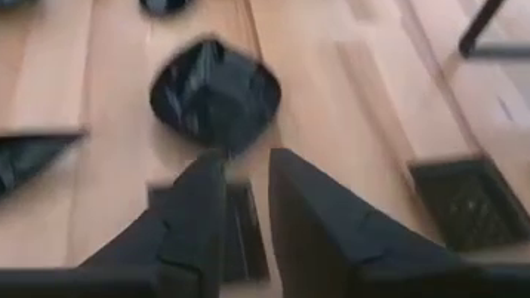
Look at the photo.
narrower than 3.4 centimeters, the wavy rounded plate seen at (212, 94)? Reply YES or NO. NO.
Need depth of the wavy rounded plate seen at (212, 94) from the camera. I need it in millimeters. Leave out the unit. 322
